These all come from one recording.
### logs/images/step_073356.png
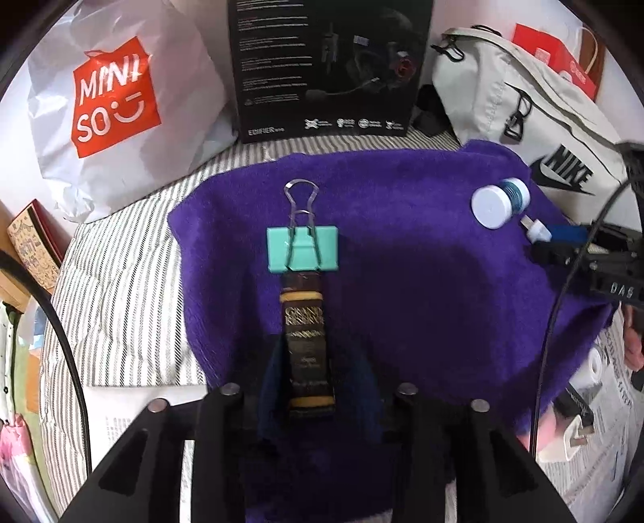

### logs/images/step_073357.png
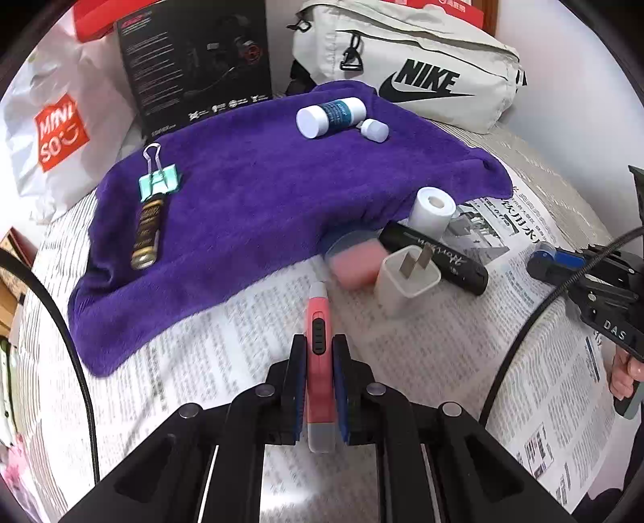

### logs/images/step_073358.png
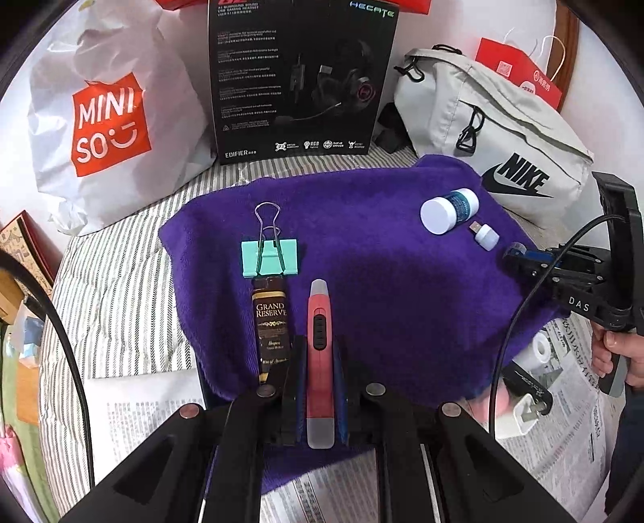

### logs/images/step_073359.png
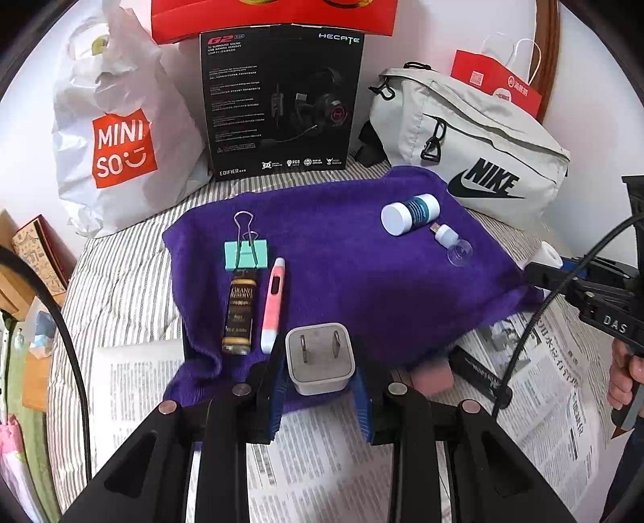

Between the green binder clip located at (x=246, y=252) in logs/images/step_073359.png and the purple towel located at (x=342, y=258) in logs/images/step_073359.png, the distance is 0.09 m.
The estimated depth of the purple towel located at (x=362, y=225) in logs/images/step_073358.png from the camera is 0.22 m.
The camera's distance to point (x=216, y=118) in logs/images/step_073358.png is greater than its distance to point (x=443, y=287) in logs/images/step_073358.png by 0.03 m.
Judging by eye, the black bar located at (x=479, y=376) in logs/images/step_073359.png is 0.17 m from the camera.
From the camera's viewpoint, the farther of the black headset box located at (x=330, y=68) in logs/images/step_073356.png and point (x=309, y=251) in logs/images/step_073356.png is the black headset box located at (x=330, y=68) in logs/images/step_073356.png.
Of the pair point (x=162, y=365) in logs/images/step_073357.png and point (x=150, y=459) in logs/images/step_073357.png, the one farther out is point (x=162, y=365) in logs/images/step_073357.png.
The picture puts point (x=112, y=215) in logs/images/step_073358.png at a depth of 0.20 m.
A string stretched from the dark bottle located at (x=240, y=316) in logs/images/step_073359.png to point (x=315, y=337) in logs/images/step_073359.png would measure 0.11 m.
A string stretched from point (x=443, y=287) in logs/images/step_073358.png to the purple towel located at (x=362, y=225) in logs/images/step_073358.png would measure 0.09 m.
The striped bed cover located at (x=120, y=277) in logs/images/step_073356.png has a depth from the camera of 0.15 m.
